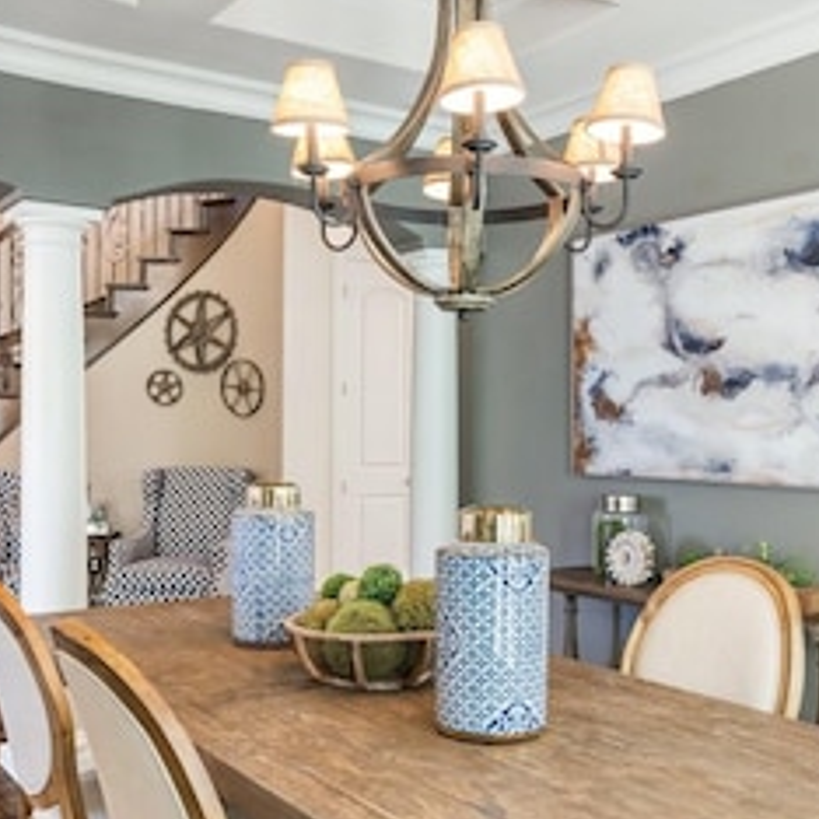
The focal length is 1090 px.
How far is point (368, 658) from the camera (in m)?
1.944
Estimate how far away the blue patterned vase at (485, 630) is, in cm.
164.4
